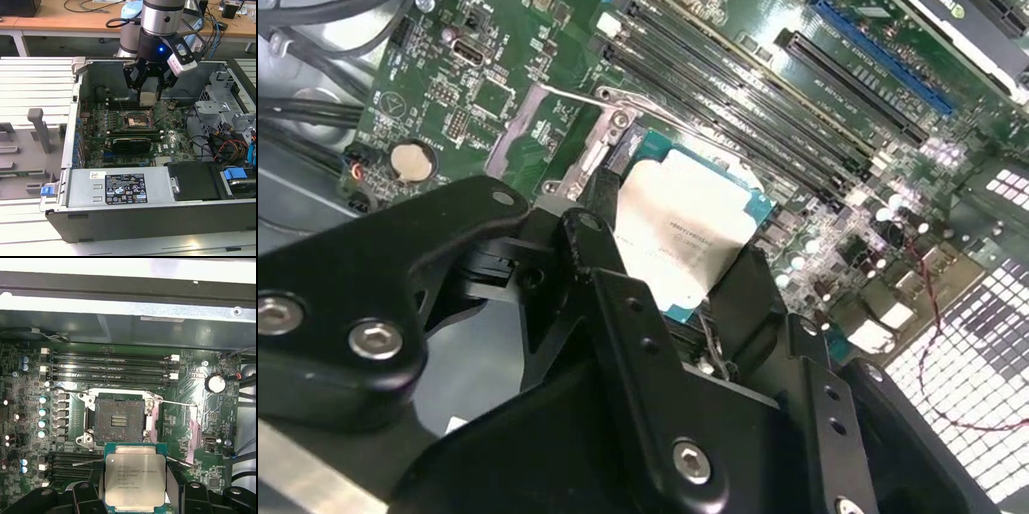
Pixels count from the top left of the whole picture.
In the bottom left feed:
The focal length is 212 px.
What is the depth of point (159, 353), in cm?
25.3
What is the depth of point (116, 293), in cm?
10.5
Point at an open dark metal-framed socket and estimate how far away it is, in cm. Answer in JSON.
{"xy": [116, 418], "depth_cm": 25.6}
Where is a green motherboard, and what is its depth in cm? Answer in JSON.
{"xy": [192, 397], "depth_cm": 25.7}
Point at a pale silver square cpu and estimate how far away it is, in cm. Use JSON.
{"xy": [135, 481], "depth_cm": 14.4}
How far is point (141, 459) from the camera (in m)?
0.144
